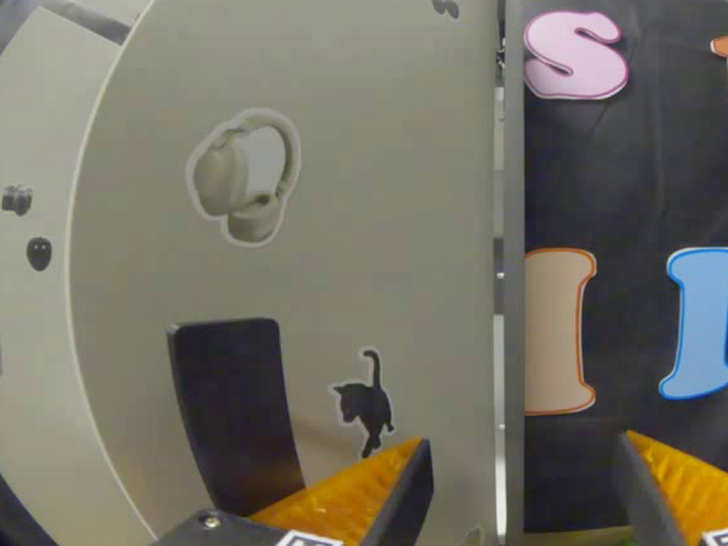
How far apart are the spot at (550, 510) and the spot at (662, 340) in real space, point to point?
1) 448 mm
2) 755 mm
1
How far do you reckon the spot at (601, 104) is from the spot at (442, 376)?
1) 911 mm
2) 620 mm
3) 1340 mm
2
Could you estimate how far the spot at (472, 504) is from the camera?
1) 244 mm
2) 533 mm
1
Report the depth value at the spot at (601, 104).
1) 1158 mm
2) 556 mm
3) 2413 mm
2
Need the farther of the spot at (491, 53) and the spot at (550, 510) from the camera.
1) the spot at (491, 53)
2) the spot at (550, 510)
2
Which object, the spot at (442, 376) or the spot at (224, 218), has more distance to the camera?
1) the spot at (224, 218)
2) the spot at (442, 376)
2
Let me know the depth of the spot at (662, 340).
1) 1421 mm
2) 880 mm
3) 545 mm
3
